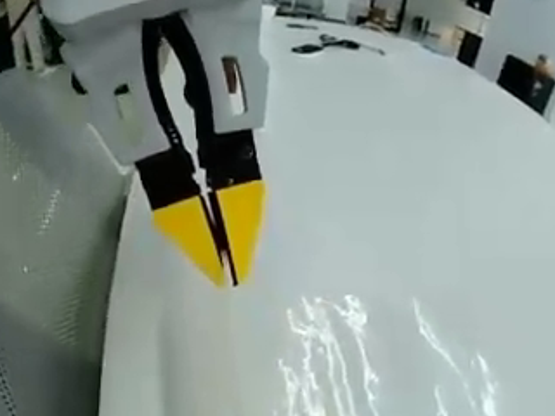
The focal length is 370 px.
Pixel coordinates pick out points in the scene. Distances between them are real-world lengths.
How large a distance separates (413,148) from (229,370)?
38.7cm

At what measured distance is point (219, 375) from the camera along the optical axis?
182 millimetres

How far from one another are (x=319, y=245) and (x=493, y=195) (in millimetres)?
281

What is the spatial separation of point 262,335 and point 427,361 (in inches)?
4.31

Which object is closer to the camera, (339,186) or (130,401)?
(130,401)

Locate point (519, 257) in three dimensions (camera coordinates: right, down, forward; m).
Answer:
(0.251, 0.031, 0.319)

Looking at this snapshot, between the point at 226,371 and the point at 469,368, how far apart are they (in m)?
0.163

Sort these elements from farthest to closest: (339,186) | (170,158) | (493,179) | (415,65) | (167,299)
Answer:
(415,65) > (493,179) > (339,186) > (167,299) > (170,158)

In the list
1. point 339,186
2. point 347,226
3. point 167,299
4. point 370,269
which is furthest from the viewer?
point 339,186

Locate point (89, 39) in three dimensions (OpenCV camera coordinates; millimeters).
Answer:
(-63, -67, 110)

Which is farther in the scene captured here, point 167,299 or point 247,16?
point 167,299

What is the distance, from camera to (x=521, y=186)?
18.23 inches

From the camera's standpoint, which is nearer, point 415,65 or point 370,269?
point 370,269

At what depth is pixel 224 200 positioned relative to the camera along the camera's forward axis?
0.495 ft

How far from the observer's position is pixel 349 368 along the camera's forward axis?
197 mm

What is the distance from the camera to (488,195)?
16.10 inches

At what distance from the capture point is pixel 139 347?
0.619 ft

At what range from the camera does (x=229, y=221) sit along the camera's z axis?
153 mm

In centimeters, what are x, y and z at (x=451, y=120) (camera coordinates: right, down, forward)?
(31.5, -18.1, 61.3)

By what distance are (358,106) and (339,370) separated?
448 mm

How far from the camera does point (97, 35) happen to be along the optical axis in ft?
0.364

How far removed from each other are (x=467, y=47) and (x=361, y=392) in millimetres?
3394

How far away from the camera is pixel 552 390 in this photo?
0.198 metres
